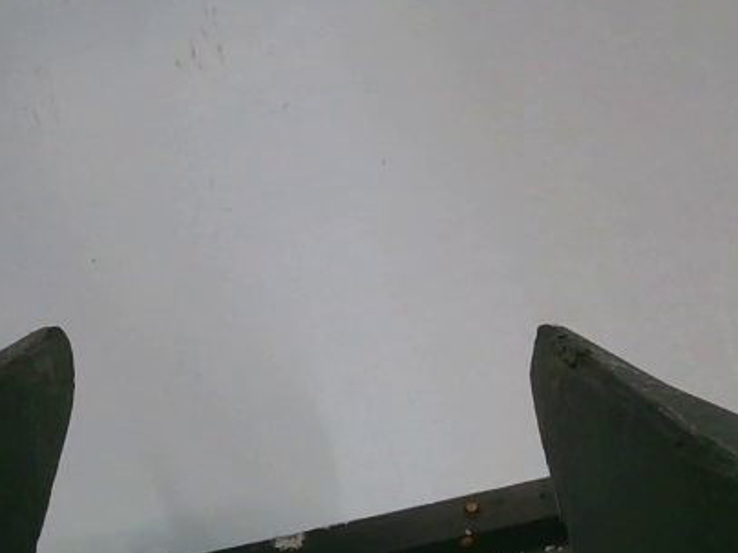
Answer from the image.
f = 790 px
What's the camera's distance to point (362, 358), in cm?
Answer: 40.5 cm
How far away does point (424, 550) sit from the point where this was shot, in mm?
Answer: 418 mm
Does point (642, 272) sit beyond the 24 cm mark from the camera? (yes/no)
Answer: yes
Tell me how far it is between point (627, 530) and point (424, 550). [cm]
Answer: 32.7 cm
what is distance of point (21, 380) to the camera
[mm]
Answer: 118 mm
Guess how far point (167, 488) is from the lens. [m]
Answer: 0.418 m
